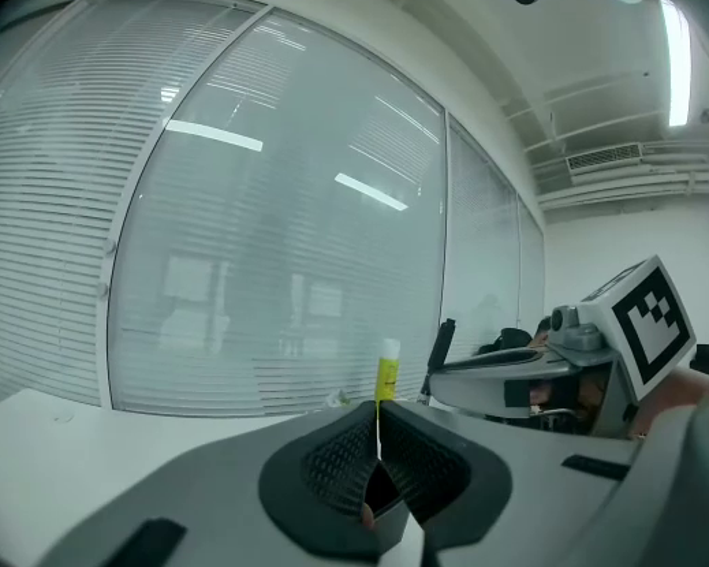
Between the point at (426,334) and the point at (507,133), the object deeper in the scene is the point at (507,133).
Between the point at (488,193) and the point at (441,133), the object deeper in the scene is the point at (488,193).
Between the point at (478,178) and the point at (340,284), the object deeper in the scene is the point at (478,178).
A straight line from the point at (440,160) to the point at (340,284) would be 849mm long.
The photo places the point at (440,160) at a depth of 928mm.
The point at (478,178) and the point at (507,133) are 1415mm apart.
